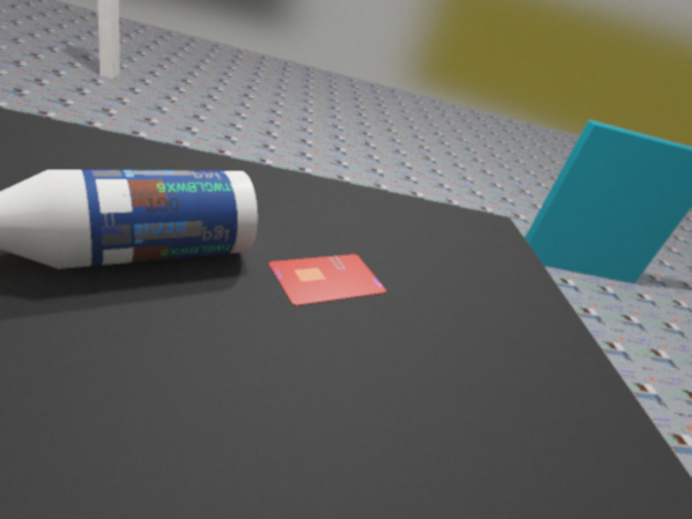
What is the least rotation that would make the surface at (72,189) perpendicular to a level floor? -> 67°
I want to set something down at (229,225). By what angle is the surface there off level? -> 75°
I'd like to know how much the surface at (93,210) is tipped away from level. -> 49°
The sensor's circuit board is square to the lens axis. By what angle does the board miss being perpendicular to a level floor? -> 32°
